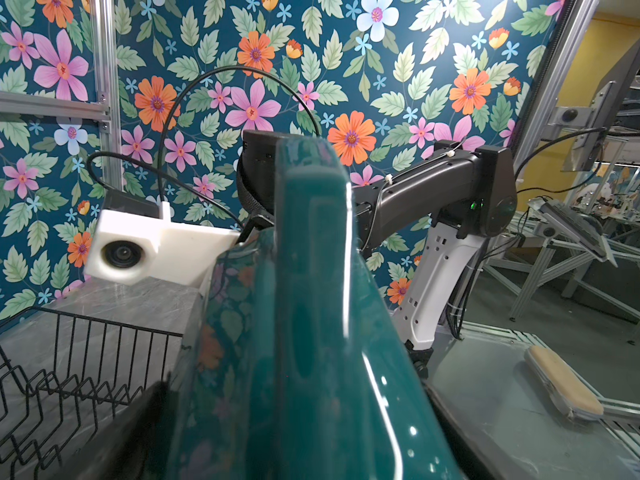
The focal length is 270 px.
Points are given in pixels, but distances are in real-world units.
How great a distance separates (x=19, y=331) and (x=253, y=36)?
75.9cm

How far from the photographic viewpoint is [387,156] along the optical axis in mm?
705

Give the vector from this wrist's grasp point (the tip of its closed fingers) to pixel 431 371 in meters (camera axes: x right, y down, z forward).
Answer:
(0.266, 0.233, 0.556)

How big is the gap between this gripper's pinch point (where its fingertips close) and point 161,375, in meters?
0.490

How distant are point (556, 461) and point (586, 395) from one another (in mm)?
201

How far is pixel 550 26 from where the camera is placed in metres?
0.627

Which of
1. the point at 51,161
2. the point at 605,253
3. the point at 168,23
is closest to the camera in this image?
the point at 51,161

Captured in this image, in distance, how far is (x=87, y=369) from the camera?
0.435 meters

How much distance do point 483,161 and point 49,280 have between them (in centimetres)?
87.4

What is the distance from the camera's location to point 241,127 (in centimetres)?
67.2

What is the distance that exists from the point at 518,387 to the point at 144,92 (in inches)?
44.07

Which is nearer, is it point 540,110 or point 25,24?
point 25,24

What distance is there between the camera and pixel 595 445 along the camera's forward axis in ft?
1.882

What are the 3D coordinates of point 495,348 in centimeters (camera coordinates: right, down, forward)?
(48.0, 28.1, 79.3)

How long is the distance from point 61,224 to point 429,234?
2.585ft

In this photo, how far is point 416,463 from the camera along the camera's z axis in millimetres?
50

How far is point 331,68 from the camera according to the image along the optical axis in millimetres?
636

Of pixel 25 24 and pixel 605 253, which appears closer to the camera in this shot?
pixel 25 24

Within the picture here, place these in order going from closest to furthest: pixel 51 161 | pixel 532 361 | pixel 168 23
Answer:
pixel 51 161 < pixel 168 23 < pixel 532 361

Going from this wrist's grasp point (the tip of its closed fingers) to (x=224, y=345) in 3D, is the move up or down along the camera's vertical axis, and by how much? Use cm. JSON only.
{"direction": "up", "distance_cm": 2.6}

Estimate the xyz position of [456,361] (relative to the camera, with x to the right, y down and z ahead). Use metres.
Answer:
(0.333, 0.283, 0.701)

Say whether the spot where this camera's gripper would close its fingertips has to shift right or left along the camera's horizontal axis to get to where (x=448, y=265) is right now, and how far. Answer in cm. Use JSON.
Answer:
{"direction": "right", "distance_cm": 20.0}

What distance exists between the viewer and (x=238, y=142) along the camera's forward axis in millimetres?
683

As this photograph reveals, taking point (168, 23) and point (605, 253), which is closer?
point (168, 23)

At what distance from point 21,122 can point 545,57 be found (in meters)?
1.082

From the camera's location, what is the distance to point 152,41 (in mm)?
600

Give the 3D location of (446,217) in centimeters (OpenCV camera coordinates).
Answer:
(18.5, -3.1, 42.0)
